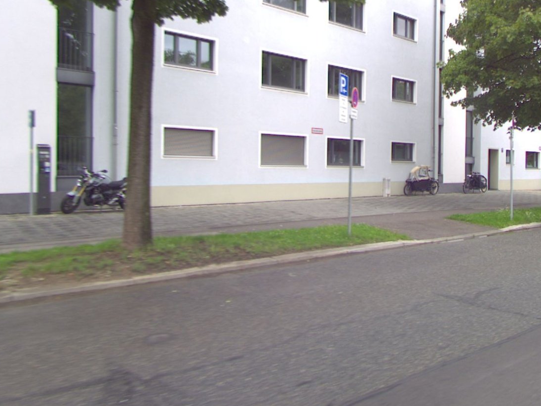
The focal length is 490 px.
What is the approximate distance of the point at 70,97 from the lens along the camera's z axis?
16.3 meters

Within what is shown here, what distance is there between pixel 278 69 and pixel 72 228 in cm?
1199

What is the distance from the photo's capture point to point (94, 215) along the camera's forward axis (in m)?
12.5

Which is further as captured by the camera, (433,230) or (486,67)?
(486,67)

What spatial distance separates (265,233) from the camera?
10224 mm

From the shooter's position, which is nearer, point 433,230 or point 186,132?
point 433,230

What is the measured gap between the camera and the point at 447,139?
81.6 ft

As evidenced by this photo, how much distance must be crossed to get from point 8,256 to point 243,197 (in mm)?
10197

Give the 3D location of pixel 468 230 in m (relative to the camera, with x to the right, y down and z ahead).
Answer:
(5.03, 0.69, 12.03)

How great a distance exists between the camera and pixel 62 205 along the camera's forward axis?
45.0 ft

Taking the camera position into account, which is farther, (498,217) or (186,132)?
(186,132)

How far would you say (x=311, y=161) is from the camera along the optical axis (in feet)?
62.3

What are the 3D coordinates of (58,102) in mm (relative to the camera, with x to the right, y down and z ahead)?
(-6748, -3117, 16503)

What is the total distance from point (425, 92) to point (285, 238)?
16.1 m

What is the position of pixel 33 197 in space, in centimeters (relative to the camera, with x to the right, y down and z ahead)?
(-616, -16, 1371)

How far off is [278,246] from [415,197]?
1251 centimetres

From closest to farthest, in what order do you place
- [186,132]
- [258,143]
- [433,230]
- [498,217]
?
[433,230] < [498,217] < [186,132] < [258,143]

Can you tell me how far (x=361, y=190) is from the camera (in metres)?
20.7

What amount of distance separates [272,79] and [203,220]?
10.1 meters

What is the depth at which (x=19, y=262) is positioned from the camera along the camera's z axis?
7340mm

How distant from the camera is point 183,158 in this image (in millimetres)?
15878

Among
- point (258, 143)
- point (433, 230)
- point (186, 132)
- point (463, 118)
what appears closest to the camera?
point (433, 230)

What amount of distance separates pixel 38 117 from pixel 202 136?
4.71 meters
